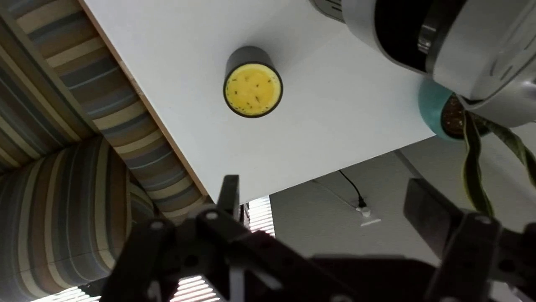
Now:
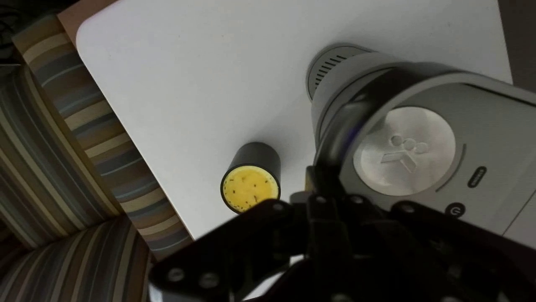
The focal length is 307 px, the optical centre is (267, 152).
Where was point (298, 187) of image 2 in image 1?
[288, 94]
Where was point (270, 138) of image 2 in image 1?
[264, 41]
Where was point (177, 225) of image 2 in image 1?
[159, 140]
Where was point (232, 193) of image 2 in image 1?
[234, 94]
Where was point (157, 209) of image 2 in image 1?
[136, 125]
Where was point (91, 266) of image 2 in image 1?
[61, 191]
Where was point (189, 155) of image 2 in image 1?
[177, 61]
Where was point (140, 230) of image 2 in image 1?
[117, 149]
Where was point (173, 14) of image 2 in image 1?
out of view
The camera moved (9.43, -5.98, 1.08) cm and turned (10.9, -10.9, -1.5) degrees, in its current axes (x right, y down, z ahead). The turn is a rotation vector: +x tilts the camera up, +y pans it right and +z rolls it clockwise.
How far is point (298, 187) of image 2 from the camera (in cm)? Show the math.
Same point in image 1: (288, 94)
Lens distortion: small
Without the rotation = (288, 94) rotated by (-10.9, 10.9, 1.5) degrees = (348, 154)
Parallax in x = 348 - 298 = 50 px
Pixels from centre = 348 - 267 = 81 px
Depth = (focal length · move right - pixels from centre · move ahead) / parallax = (307 · 9.43 - 81 · 1.08) / 50 = (2895.01 - 87.48) / 50 = 2807.53 / 50 = 56.2 cm
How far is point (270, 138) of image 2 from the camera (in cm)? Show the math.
Same point in image 1: (264, 41)
Lens distortion: small
Without the rotation = (264, 41) rotated by (-10.9, 10.9, 1.5) degrees = (324, 103)
Parallax in x = 324 - 270 = 54 px
Pixels from centre = 324 - 267 = 57 px
Depth = (focal length · move right - pixels from centre · move ahead) / parallax = (307 · 9.43 - 57 · 1.08) / 54 = (2895.01 - 61.56) / 54 = 2833.45 / 54 = 52.5 cm
